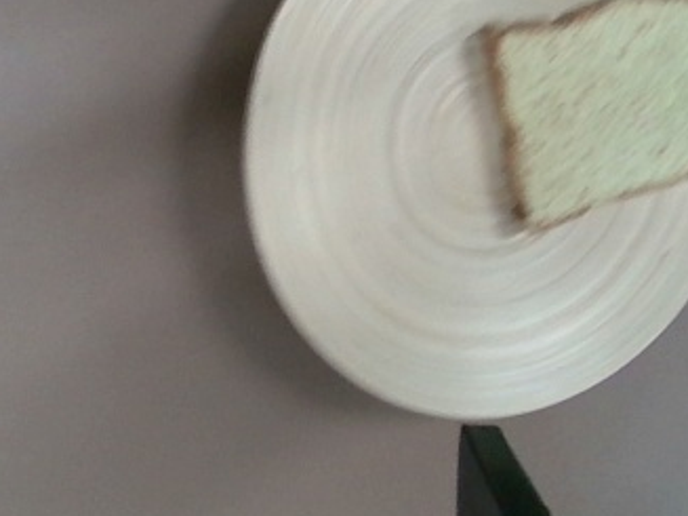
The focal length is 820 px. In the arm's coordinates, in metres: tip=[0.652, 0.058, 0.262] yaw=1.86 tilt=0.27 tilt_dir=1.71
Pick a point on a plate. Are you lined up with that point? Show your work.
Plate: pixel (461, 314)
Going straight down, the gripper lands at: (113, 223)
Offset right in the picture ~ 0.189 m
Offset up in the picture ~ -0.062 m
Picture right, in the arm's axes = (cos(yaw), sin(yaw)) = (cos(1.86), sin(1.86)) = (-0.285, 0.958)
Picture up, in the arm's axes = (-sin(yaw), cos(yaw)) = (-0.958, -0.285)
Move = offset right * picture right + offset up * picture up = 0.189 * (-0.285, 0.958) + (-0.062) * (-0.958, -0.285) = (0.006, 0.199) m
New position = tip + move = (0.652, 0.058) + (0.006, 0.199) = (0.658, 0.257) m
Distance to move = sqrt(0.006**2 + 0.199**2) = 0.199 m
Lined up (within 0.02 m)? 0.199 >= 0.02, so no
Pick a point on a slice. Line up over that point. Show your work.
Slice: pixel (625, 93)
Going straight down, the gripper lands at: (113, 223)
Offset right in the picture ~ 0.275 m
Offset up in the picture ~ 0.061 m
Picture right, in the arm's axes = (cos(yaw), sin(yaw)) = (cos(1.86), sin(1.86)) = (-0.285, 0.958)
Picture up, in the arm's axes = (-sin(yaw), cos(yaw)) = (-0.958, -0.285)
Move = offset right * picture right + offset up * picture up = 0.275 * (-0.285, 0.958) + 0.061 * (-0.958, -0.285) = (-0.137, 0.246) m
New position = tip + move = (0.652, 0.058) + (-0.137, 0.246) = (0.515, 0.304) m
Distance to move = sqrt((-0.137)**2 + 0.246**2) = 0.282 m
Lined up to begin with (within 0.02 m)? 0.282 >= 0.02, so no
